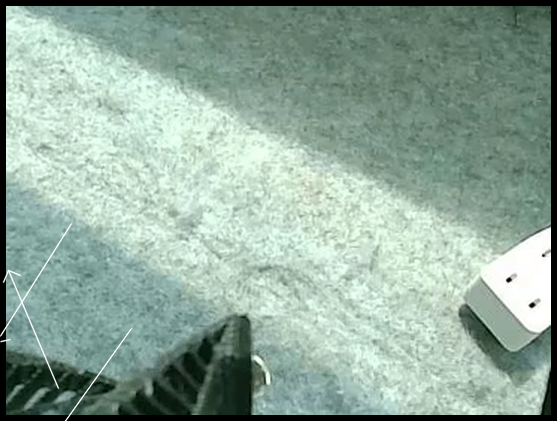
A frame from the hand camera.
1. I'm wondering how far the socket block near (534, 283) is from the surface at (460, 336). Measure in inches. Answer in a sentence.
It comes to 1.3 in.
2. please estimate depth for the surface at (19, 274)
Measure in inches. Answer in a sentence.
I'd say 9.2 in.
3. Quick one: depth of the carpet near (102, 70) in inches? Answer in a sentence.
The carpet near (102, 70) sits about 10.4 in away.
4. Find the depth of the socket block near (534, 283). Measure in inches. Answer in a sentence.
It's 9.2 in away.
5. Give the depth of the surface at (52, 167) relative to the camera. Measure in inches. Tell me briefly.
Approximately 9.7 in.
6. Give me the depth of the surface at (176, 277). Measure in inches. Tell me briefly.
Approximately 9.3 in.
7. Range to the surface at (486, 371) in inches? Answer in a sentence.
The depth is 9.0 in.
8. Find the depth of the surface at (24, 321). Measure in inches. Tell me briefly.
8.9 in or so.
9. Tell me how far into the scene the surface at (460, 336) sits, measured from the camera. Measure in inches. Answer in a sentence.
The depth is 9.2 in.
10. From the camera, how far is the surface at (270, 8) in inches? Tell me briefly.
About 11.0 in.
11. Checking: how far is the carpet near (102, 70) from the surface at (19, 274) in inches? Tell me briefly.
Around 3.3 in.
